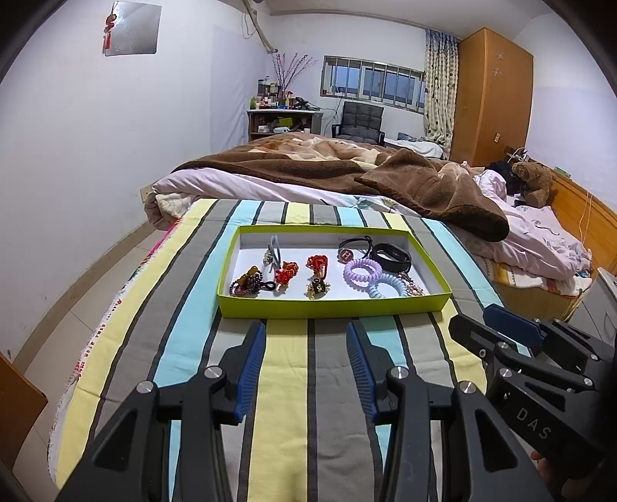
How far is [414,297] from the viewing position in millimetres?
248

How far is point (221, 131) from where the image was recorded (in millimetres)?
1769

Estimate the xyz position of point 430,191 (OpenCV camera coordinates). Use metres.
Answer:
(0.395, -0.234, 0.643)

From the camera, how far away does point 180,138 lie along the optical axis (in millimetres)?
1312

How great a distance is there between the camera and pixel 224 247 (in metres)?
0.351

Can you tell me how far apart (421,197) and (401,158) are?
21.9 centimetres

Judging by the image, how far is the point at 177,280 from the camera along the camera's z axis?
284 mm

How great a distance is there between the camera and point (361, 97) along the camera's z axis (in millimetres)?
2147

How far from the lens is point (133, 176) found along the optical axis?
103.0cm

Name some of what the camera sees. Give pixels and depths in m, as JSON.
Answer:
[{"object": "striped bedcover", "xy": [285, 386], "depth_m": 0.192}, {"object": "green tray", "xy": [335, 305], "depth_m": 0.243}]

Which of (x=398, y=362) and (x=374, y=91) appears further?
(x=374, y=91)

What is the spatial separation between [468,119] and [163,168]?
2.542 metres

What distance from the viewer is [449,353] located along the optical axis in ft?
0.723

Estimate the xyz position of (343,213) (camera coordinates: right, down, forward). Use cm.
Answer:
(7.8, -10.6, 46.3)

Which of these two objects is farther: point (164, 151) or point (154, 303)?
point (164, 151)

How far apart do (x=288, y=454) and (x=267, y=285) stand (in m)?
0.191

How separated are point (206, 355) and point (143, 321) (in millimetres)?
94

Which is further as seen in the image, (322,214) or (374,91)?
(374,91)
